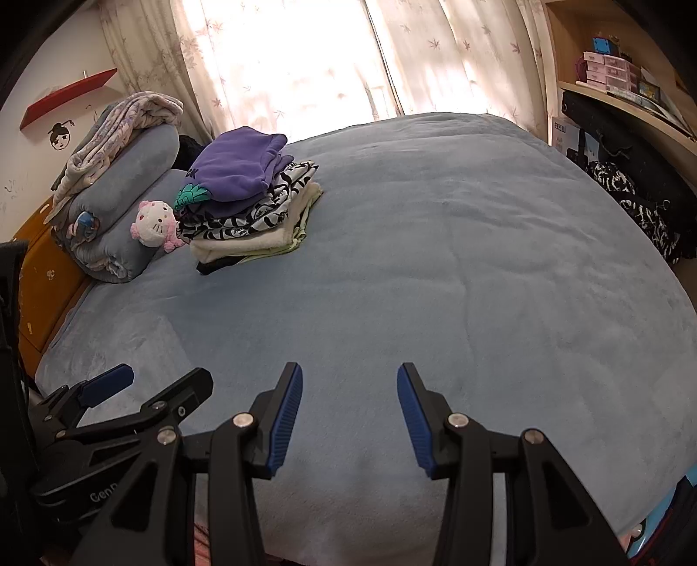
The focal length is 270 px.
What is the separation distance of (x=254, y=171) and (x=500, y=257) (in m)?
0.487

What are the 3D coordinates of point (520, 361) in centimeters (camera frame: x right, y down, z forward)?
(19.8, 7.1, 25.6)

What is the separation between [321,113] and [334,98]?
0.110 m

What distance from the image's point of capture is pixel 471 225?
0.442 meters

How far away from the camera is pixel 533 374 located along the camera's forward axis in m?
0.239

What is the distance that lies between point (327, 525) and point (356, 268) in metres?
0.373

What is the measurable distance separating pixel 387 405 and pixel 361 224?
14.98 inches

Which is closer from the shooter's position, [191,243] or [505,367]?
[505,367]

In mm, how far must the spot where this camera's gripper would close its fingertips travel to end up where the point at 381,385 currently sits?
171

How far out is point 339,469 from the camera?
23.3 centimetres

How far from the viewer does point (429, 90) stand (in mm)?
968

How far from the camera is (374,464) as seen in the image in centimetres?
23.0

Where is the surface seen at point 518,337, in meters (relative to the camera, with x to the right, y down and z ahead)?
(0.208, 0.046, 0.277)

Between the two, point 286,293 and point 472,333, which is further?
point 286,293

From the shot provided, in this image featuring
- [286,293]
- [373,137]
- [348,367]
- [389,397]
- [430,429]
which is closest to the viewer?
[430,429]

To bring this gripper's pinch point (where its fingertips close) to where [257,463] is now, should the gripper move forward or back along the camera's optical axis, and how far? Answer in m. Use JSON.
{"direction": "back", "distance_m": 0.062}

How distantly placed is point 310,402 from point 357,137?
1030 millimetres

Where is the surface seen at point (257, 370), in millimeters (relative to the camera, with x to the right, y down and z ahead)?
(-126, 97, 343)

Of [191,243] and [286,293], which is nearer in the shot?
[286,293]

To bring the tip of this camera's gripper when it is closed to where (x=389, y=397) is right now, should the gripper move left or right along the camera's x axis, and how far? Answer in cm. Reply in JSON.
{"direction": "right", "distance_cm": 4.2}

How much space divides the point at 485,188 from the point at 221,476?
662 millimetres

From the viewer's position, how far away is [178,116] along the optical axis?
783 mm

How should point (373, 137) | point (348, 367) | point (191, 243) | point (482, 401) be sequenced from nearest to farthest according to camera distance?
point (482, 401) < point (348, 367) < point (191, 243) < point (373, 137)

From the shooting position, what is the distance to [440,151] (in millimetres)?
688

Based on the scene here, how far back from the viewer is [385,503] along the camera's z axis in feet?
0.658

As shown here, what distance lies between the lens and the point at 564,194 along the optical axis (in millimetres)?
449

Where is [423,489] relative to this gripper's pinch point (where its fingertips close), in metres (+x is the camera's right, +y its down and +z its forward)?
(0.071, 0.147, 0.072)
